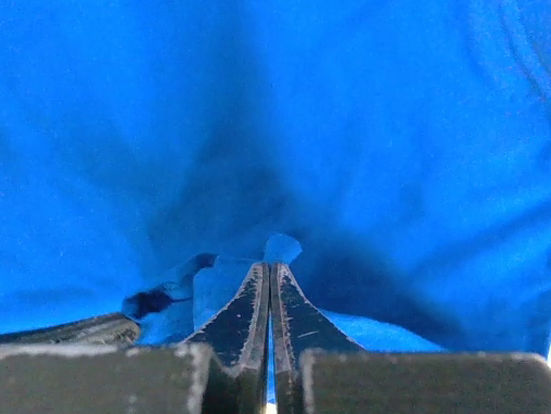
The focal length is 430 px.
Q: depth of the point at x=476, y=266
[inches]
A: Looks like 9.4 in.
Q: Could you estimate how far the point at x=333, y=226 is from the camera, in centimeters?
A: That's 24.6 cm.
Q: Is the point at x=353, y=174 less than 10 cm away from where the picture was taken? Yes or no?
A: no
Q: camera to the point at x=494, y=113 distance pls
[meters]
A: I'd estimate 0.219 m.
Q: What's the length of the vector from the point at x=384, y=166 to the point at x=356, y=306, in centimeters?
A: It's about 8.6 cm.
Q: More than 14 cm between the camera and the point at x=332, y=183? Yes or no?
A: yes
